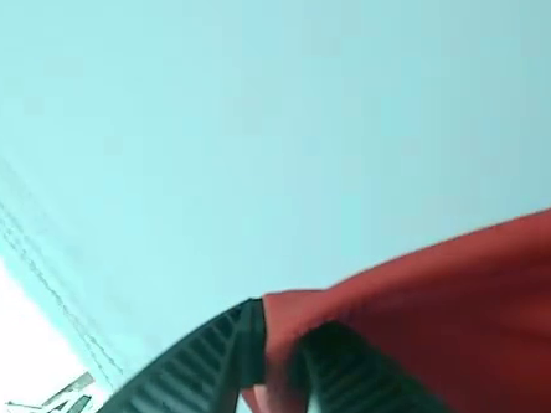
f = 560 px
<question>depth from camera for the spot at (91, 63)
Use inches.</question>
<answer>The depth is 27.7 in.</answer>
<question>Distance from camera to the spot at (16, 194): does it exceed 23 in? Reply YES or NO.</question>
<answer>YES</answer>
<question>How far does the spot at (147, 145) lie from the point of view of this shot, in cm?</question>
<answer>The spot at (147, 145) sits about 70.5 cm away.</answer>
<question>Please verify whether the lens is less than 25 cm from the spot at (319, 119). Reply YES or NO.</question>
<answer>NO</answer>
